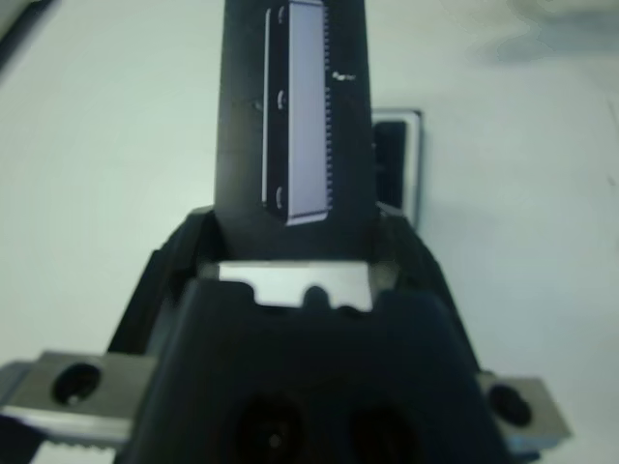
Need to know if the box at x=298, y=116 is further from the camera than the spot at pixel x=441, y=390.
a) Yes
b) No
a) Yes
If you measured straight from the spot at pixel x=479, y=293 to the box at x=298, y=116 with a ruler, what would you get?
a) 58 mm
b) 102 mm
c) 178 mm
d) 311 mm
c) 178 mm
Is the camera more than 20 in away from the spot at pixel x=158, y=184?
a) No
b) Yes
a) No
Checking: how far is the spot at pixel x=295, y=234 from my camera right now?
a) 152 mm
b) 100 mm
b) 100 mm
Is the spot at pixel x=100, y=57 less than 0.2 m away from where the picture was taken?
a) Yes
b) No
b) No
